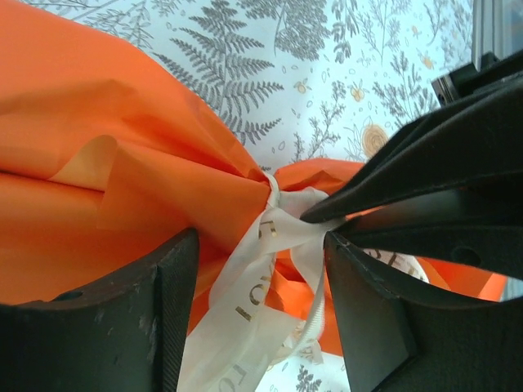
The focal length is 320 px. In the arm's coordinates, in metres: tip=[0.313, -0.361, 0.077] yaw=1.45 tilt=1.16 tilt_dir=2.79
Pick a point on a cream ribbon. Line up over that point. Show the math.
Cream ribbon: at (261, 269)
Where the gripper would land: (259, 237)
Offset right in the image ≈ 0.001 m
Offset up in the image ≈ -0.015 m
Image right, in the arm's axes = (cos(yaw), sin(yaw)) = (cos(1.45), sin(1.45)) = (0.121, 0.993)
Image up, in the arm's axes = (-sin(yaw), cos(yaw)) = (-0.993, 0.121)
Move = offset right * image right + offset up * image up = 0.001 * (0.121, 0.993) + (-0.015) * (-0.993, 0.121) = (0.015, -0.001) m
New position = tip + move = (0.313, -0.361) + (0.015, -0.001) = (0.328, -0.362) m
Length of the move = sqrt(0.015^2 + (-0.001)^2) = 0.015 m
Lined up before moving (within 0.02 m)? 0.015 < 0.02, so yes
